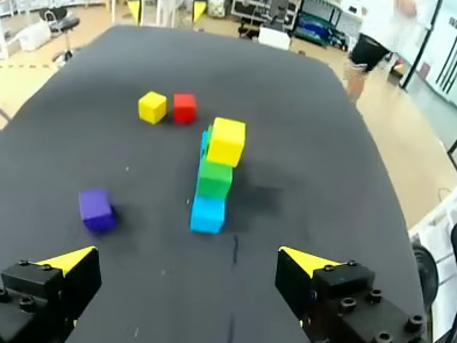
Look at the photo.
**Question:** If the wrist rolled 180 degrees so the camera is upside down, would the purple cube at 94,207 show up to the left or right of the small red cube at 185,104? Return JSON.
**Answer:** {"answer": "right"}

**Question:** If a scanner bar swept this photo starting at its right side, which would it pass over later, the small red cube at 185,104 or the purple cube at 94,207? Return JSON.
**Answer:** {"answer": "the purple cube"}

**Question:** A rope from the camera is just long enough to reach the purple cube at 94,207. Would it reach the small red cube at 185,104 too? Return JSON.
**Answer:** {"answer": "no"}

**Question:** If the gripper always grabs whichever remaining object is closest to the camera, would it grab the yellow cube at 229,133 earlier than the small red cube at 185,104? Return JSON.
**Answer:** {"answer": "yes"}

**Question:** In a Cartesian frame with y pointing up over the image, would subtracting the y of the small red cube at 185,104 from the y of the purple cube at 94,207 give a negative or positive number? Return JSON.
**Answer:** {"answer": "negative"}

